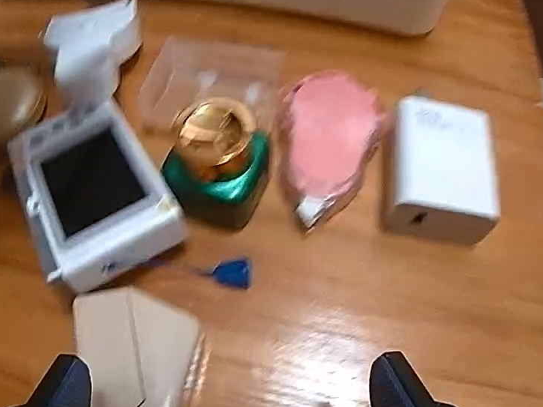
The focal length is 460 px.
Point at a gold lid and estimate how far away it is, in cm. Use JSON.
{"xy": [214, 133], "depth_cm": 15.9}
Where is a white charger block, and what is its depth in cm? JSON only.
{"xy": [439, 187], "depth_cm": 16.5}
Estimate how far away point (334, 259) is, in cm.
18.3
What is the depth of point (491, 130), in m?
0.207
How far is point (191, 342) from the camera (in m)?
0.155
